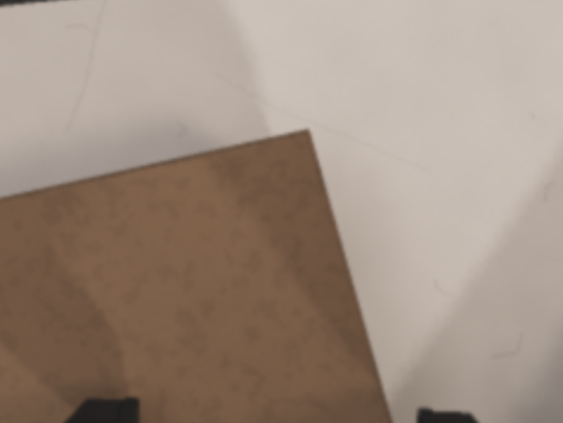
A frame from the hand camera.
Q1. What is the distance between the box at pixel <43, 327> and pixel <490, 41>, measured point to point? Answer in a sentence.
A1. The real-world distance between the box at pixel <43, 327> and pixel <490, 41> is approximately 9.4 centimetres.

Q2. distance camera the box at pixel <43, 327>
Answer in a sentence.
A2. The box at pixel <43, 327> is at a depth of 11.3 centimetres.

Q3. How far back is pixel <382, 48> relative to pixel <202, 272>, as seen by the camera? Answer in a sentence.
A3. Compared with pixel <202, 272>, pixel <382, 48> is farther from the lens by 4.1 centimetres.

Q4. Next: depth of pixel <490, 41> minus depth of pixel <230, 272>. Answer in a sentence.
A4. Seen from the camera, pixel <490, 41> lies further off than pixel <230, 272> by about 4.3 centimetres.

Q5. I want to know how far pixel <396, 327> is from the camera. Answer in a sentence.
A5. The image puts pixel <396, 327> at a depth of 14.5 centimetres.

